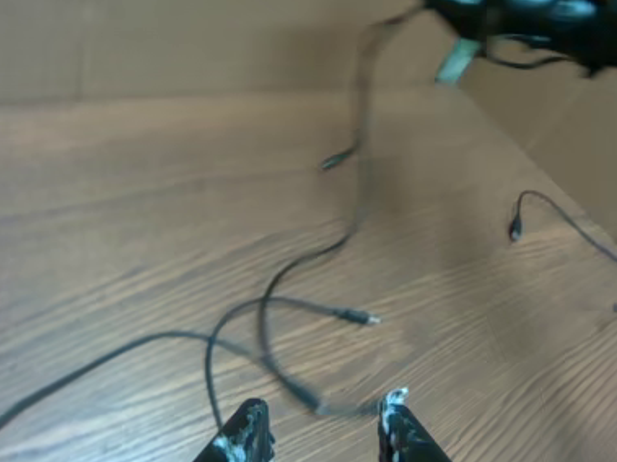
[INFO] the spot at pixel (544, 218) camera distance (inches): 33.8
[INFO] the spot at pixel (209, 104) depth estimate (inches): 28.8
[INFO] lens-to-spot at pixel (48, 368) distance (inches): 16.7
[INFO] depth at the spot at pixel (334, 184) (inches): 28.2
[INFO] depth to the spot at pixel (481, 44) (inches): 20.8
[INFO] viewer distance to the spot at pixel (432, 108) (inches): 38.2
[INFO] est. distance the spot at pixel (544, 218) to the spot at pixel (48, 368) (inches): 29.5
